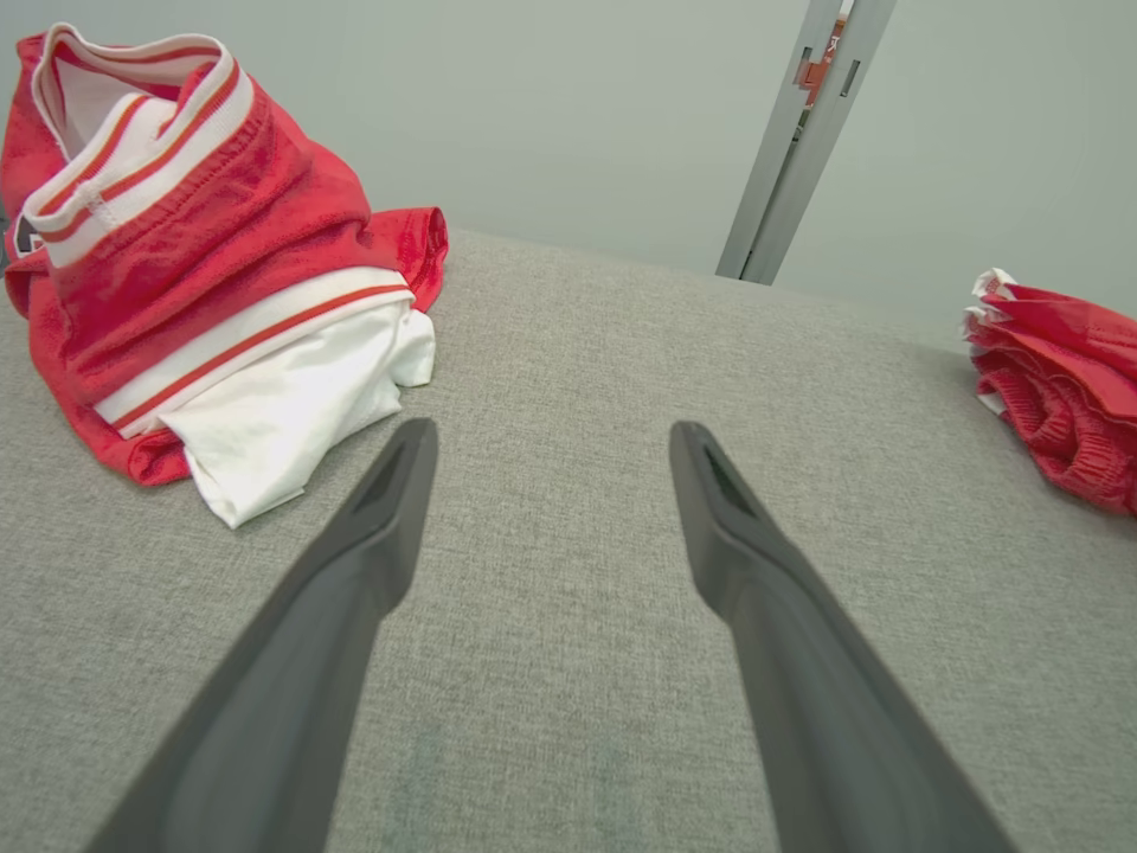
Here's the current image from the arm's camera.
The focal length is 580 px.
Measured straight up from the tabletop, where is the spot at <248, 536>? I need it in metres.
It's 0.00m up.
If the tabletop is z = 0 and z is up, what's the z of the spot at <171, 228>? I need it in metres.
It's 0.08m up.
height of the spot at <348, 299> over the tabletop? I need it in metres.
Its height is 0.05m.
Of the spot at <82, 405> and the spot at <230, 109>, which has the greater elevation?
The spot at <230, 109> is higher.
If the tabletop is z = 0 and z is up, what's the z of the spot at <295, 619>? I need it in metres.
It's 0.11m up.
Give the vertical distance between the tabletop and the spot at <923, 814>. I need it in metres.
Its height is 0.12m.
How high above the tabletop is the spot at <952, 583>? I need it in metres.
It's 0.00m up.
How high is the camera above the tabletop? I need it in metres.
It's 0.17m up.
